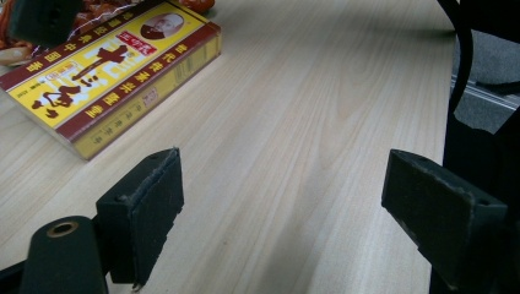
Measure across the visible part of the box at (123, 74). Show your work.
Real size ≈ 6.3 cm
Edges: (88, 31), (151, 108)
Apparent size = sqrt((151 - 88)^2 + (108 - 31)^2) = 99 px
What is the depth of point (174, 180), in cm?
8.6
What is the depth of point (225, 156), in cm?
15.9
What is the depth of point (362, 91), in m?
0.199
